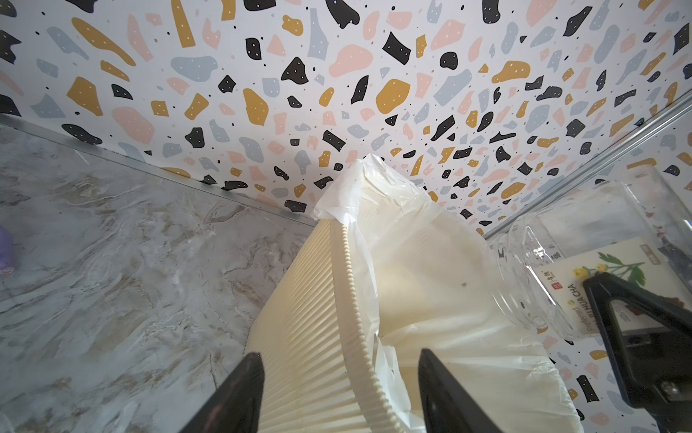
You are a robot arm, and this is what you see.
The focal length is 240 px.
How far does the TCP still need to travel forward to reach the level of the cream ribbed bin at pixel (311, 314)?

The along-axis distance from the fingertips to the cream ribbed bin at pixel (311, 314) works out to 7.4 cm.

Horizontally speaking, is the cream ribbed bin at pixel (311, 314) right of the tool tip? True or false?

False.

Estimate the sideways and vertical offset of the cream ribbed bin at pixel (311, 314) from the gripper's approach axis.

In the gripper frame, pointing the fingers straight at the cream ribbed bin at pixel (311, 314) calls for a shift of 2.3 cm left and 5.2 cm down.

